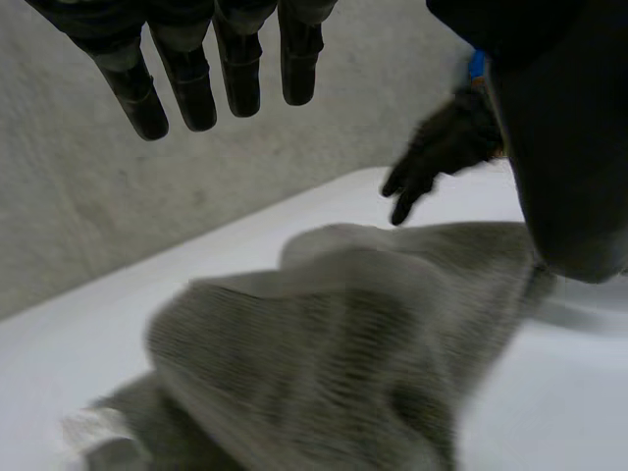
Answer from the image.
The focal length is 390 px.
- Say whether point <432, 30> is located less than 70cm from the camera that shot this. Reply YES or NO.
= NO.
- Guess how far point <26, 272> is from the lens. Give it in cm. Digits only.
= 57.7
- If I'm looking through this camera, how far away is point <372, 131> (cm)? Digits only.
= 102.8
